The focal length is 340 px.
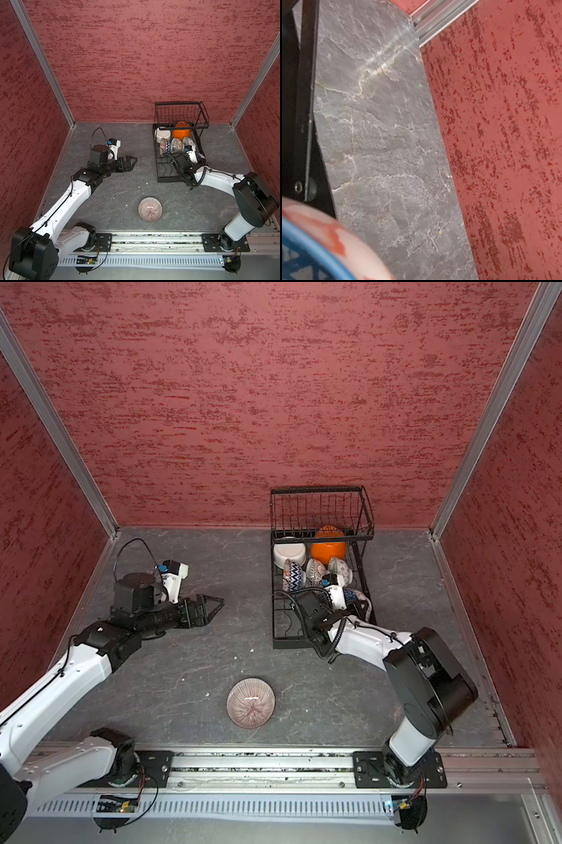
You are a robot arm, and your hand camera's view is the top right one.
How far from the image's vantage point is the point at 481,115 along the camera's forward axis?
510 millimetres

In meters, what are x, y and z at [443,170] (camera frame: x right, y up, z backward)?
(0.027, -0.038, -0.427)

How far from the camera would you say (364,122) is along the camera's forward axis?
13.26 inches

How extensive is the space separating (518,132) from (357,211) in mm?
273

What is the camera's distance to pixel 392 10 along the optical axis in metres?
0.494

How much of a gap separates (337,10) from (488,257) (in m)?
0.339

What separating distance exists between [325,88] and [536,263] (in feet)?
1.032

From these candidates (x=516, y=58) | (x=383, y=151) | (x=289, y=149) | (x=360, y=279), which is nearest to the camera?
(x=360, y=279)

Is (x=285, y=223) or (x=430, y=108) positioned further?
(x=430, y=108)

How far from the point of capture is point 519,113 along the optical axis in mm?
476

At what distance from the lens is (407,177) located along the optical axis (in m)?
0.358

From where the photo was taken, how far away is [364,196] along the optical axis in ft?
0.958

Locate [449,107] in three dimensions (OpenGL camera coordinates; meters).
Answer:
(0.042, 0.043, -0.548)

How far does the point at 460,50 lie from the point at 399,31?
0.117 meters

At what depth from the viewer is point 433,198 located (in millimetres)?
380

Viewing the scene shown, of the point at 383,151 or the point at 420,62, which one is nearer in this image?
the point at 383,151

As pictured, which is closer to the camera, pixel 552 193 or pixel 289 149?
pixel 289 149

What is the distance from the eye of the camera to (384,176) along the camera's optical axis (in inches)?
12.88

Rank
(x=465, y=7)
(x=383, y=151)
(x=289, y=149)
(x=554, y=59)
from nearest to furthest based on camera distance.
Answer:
1. (x=289, y=149)
2. (x=383, y=151)
3. (x=554, y=59)
4. (x=465, y=7)

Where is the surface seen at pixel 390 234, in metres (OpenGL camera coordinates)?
(-0.028, -0.080, -0.298)

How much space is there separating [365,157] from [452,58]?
0.978ft

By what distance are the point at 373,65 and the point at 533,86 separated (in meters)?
0.215

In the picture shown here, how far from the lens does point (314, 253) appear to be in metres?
0.066
